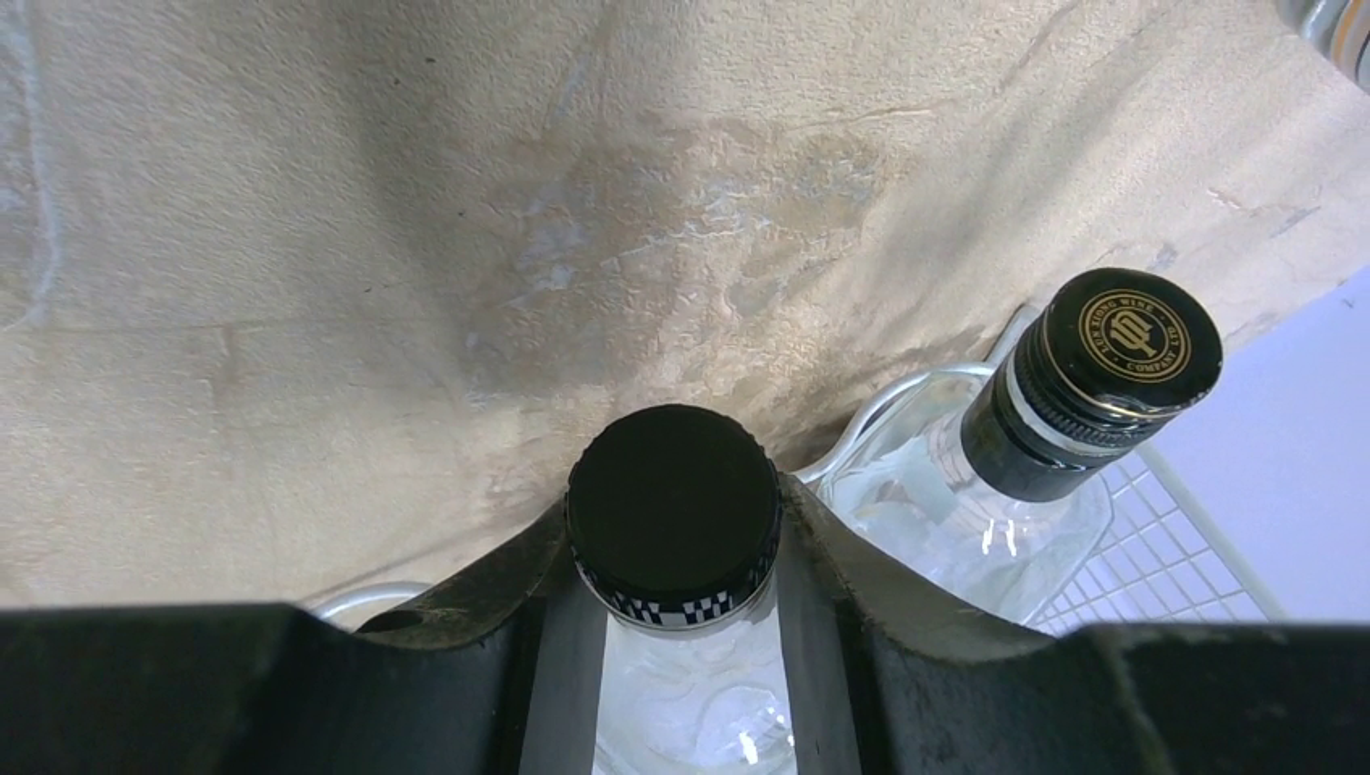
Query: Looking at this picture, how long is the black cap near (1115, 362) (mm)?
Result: Approx. 54 millimeters
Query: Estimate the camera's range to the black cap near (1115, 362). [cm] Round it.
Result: Approx. 12 centimeters
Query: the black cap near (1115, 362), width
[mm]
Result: Approx. 29 millimeters
